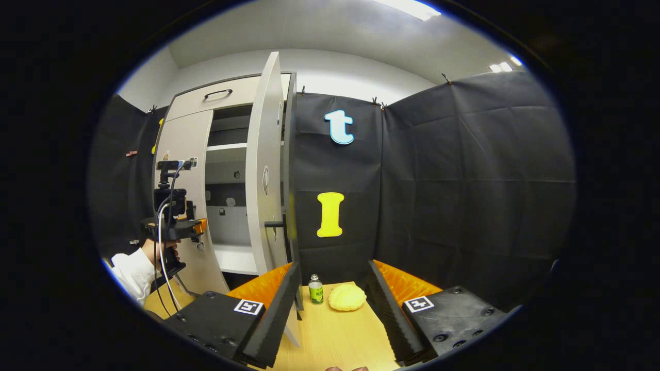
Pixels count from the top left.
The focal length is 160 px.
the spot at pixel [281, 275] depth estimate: 112 mm
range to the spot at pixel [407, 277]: 92 mm
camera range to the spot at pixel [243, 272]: 354 mm
